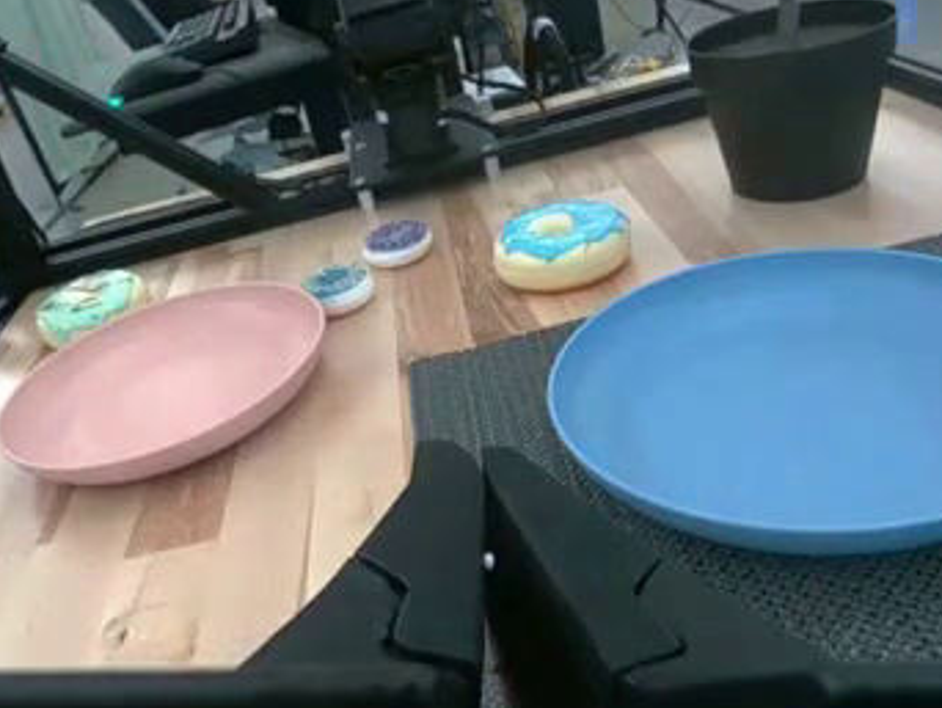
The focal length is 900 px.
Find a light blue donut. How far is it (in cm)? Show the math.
Position in the image: (599, 221)
Endpoints: (506, 249), (614, 207)
Apparent size = √((614 − 506)² + (249 − 207)²) = 116 px
Real size ≈ 7.0 cm
Depth = focal length × real size / apparent size = 900 × 7.0 / 116 = 54.3 cm
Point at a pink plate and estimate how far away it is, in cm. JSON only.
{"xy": [177, 378], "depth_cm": 53.9}
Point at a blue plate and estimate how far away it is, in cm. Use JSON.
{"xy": [819, 400], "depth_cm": 36.1}
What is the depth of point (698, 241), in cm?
53.6
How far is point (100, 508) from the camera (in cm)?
44.1
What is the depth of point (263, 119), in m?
1.16
